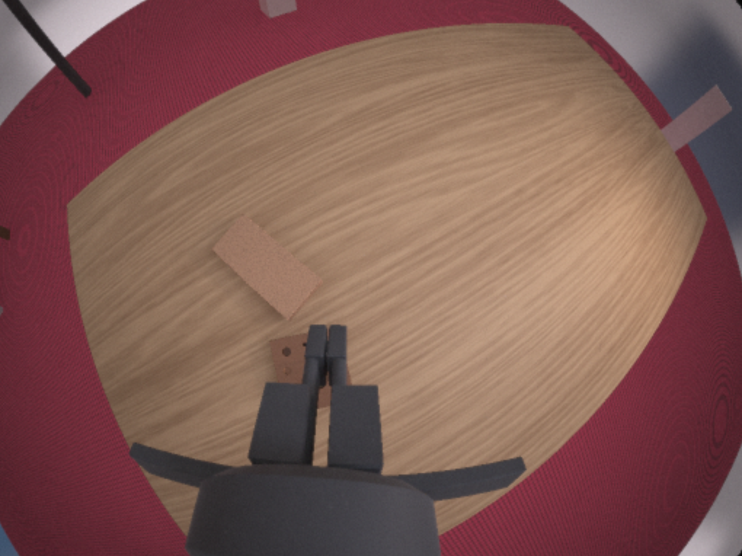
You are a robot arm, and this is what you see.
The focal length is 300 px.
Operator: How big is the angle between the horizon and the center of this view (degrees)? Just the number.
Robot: 78
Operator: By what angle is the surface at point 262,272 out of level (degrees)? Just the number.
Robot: 0
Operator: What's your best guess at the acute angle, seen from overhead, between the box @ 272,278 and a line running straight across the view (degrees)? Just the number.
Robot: 39
